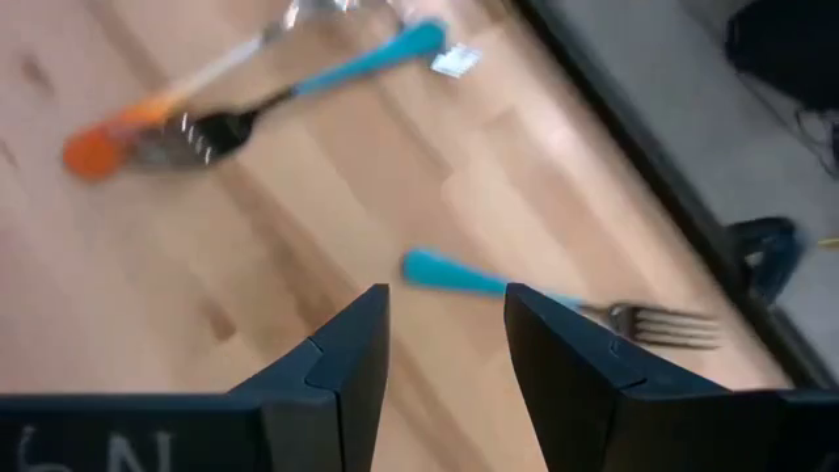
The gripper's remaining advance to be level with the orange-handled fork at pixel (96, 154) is 3.9 in.
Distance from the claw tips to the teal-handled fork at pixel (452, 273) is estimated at 5.2 in.
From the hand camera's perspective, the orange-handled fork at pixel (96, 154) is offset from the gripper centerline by 0.8 in up.
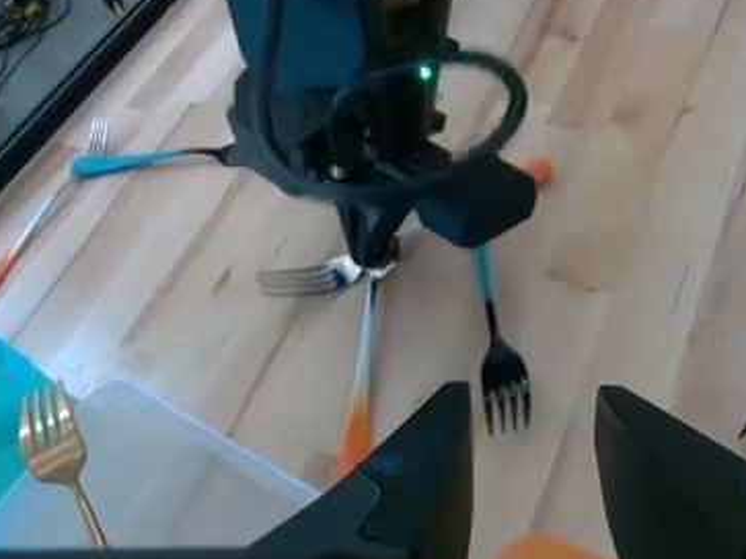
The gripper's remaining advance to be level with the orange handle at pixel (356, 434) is 9.0 in.
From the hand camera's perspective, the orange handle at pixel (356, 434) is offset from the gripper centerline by 5.7 in down.
